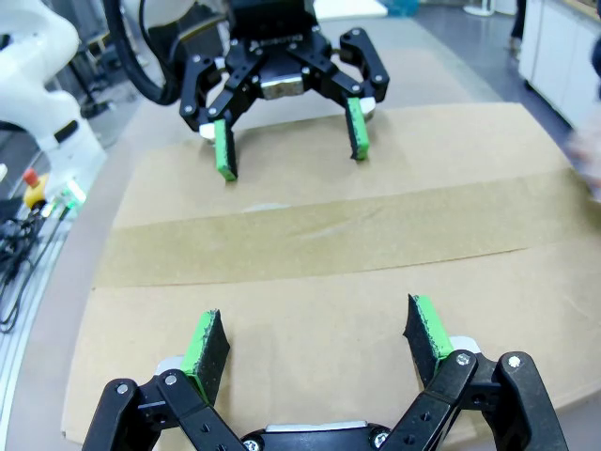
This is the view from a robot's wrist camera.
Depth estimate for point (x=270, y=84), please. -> 22.5 cm
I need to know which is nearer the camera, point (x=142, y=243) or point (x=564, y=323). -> point (x=564, y=323)
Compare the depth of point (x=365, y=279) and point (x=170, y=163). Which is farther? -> point (x=170, y=163)
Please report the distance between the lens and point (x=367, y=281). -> 15.8 cm
